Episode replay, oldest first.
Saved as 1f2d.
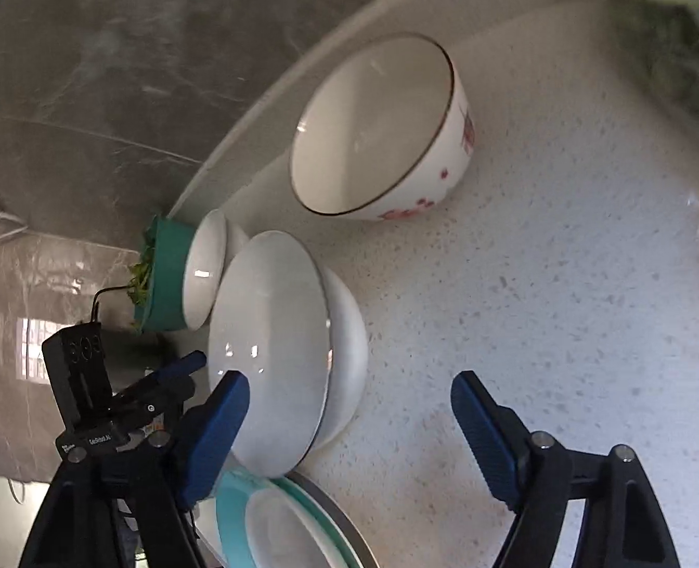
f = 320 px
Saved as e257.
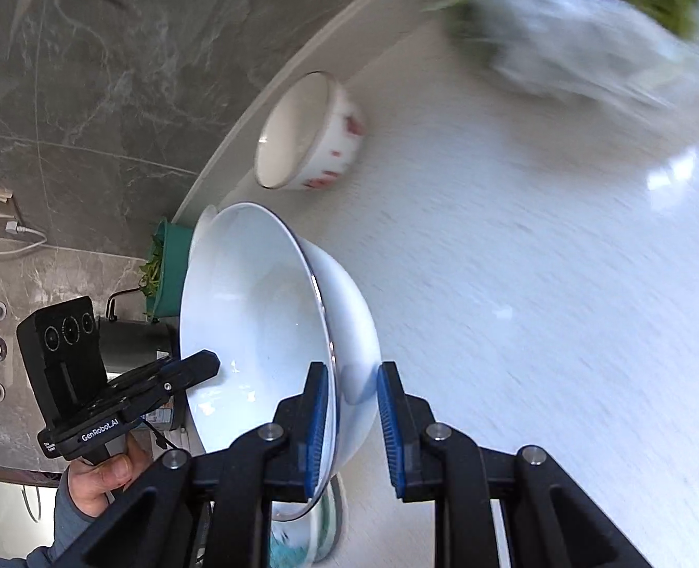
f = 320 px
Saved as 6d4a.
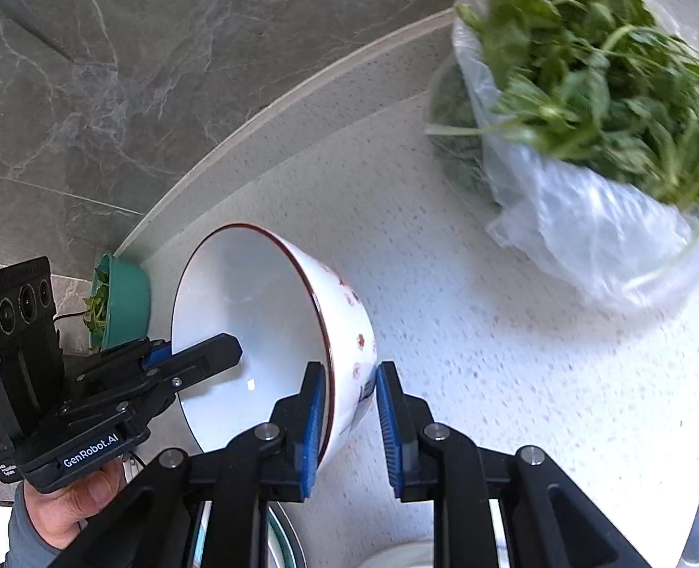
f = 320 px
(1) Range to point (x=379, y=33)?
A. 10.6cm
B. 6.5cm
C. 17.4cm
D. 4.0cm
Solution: C
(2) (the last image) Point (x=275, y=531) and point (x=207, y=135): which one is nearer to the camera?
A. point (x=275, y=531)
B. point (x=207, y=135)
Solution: A
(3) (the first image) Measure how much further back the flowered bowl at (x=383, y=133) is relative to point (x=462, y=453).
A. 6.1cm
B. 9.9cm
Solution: A
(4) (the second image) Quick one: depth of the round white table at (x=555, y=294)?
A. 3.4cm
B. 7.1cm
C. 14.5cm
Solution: C
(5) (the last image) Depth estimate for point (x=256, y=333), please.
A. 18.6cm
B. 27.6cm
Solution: A
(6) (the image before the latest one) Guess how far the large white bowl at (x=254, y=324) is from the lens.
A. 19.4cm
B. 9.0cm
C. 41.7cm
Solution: A
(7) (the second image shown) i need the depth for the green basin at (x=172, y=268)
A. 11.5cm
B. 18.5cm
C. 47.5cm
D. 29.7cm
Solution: C
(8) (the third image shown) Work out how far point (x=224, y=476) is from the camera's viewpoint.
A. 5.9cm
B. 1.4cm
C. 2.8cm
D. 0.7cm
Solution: A
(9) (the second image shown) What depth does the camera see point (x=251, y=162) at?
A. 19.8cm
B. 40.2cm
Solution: B
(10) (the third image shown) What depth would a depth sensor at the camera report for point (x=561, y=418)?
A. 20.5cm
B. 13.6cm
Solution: B
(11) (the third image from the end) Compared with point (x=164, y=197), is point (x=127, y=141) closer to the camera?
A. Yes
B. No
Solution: A
